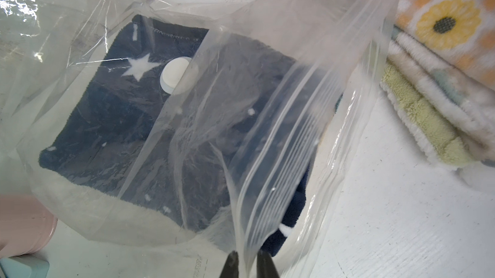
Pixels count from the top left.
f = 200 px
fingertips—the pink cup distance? 393 mm
